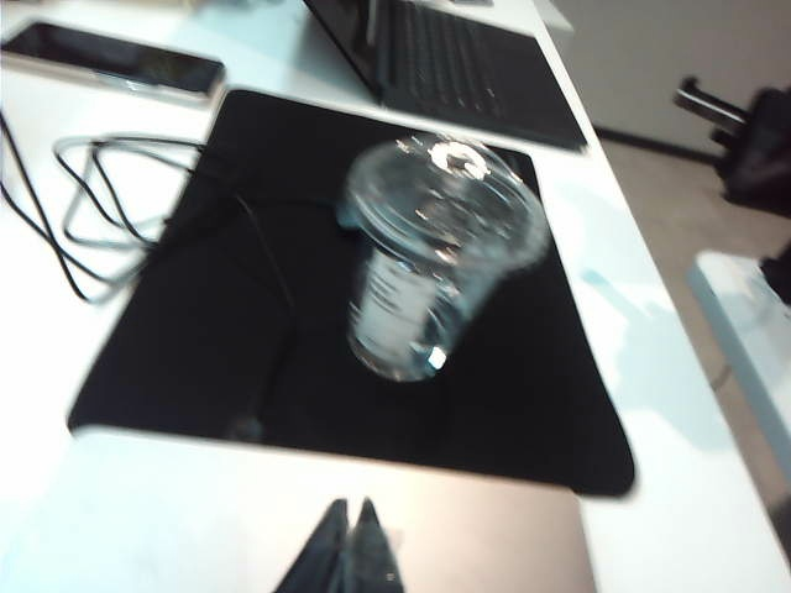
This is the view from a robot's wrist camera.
gripper aperture needed for the cup?
Answer: approximately 11.6 cm
Which has more distance from the camera: the cup or the phone?
Answer: the phone
Which of the two, the open black laptop or the laptop lid, is further from the camera?
Answer: the open black laptop
